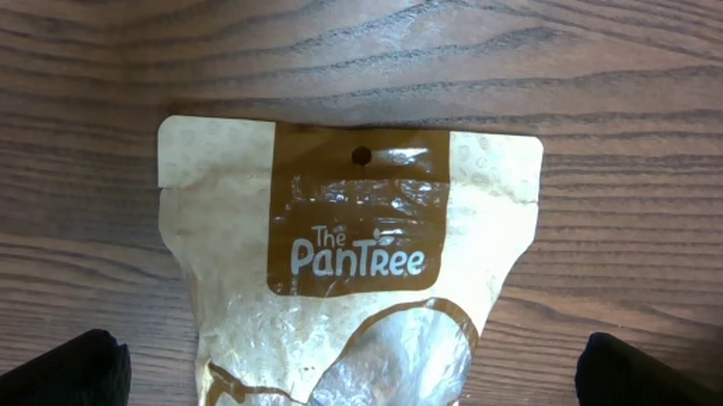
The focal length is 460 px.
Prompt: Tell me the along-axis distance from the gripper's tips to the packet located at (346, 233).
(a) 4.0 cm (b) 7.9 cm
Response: b

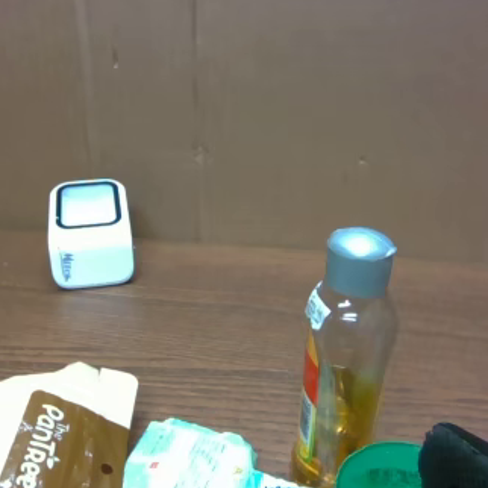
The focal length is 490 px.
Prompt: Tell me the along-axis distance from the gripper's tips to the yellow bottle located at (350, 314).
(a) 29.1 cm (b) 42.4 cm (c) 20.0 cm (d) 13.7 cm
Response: d

